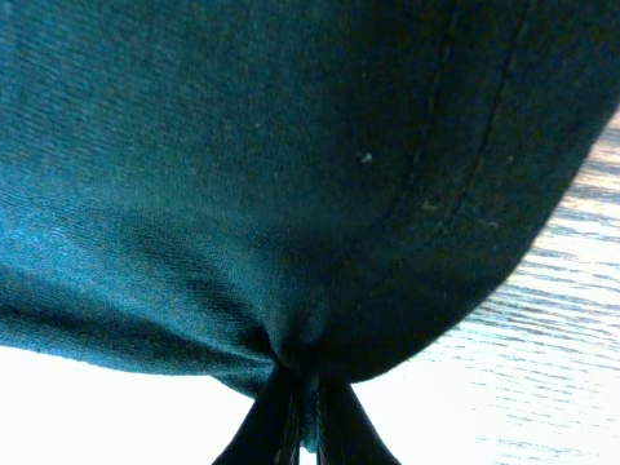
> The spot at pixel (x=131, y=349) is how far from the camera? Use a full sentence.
The distance from the camera to the spot at pixel (x=131, y=349) is 101 mm.
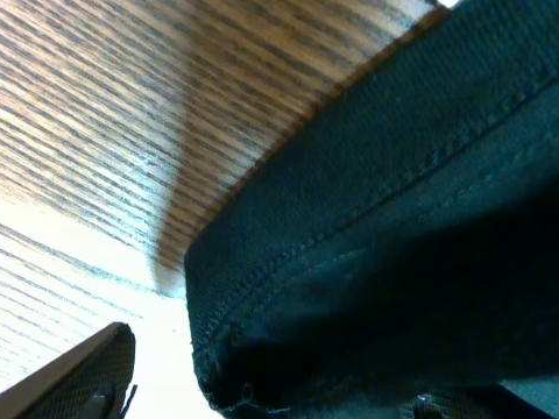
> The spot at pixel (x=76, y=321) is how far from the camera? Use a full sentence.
The distance from the camera to the spot at pixel (x=76, y=321) is 117 mm.
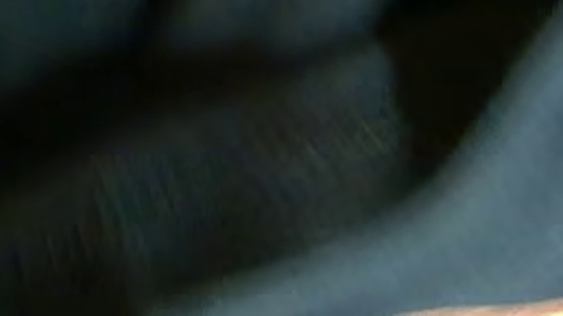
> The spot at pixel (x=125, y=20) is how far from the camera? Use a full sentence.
The distance from the camera to the spot at pixel (x=125, y=20) is 124 mm.
